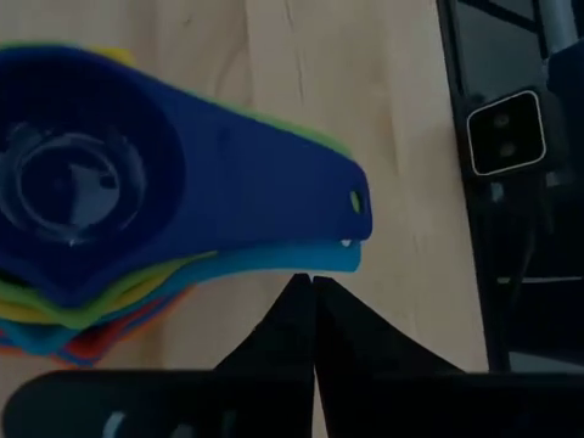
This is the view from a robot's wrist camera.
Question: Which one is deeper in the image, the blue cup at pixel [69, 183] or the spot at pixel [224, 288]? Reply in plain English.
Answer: The spot at pixel [224, 288].

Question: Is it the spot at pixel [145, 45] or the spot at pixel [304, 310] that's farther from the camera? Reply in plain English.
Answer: That's the spot at pixel [145, 45].

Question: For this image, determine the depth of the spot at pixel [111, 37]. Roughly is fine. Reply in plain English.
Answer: It's roughly 17 cm from the lens.

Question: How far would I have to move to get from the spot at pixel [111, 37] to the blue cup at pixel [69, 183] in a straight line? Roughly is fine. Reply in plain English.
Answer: roughly 11 cm

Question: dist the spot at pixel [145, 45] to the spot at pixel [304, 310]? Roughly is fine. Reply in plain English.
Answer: About 15 cm, straight-line.

